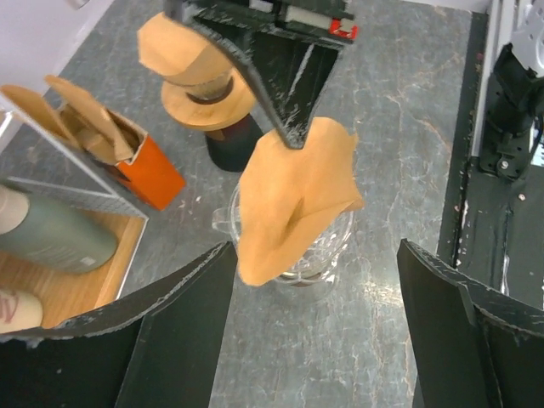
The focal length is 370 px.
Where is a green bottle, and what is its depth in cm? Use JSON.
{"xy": [35, 227], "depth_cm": 38.3}
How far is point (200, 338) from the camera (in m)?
0.105
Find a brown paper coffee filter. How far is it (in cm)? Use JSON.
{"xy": [297, 187], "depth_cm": 28.3}
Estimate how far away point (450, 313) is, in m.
0.093
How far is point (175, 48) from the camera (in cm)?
36.9
